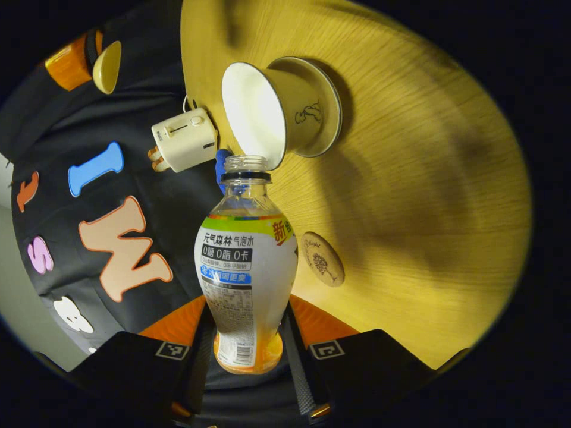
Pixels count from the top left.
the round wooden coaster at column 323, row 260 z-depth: 23.9cm.
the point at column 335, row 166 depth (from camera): 14.4cm.
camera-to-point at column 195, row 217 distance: 63.7cm.
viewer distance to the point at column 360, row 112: 9.3cm.
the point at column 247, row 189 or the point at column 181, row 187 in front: The point at column 247, row 189.
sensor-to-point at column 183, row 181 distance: 61.7cm.
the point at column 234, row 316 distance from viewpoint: 9.0cm.
